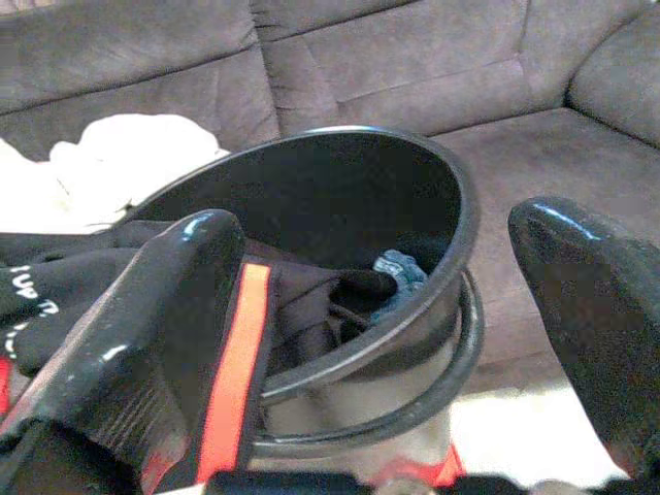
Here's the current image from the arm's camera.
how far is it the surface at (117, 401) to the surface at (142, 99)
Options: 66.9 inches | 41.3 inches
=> 41.3 inches
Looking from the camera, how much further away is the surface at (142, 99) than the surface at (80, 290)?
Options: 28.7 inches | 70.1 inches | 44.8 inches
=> 28.7 inches
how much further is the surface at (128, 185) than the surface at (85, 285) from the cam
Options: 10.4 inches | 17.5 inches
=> 17.5 inches
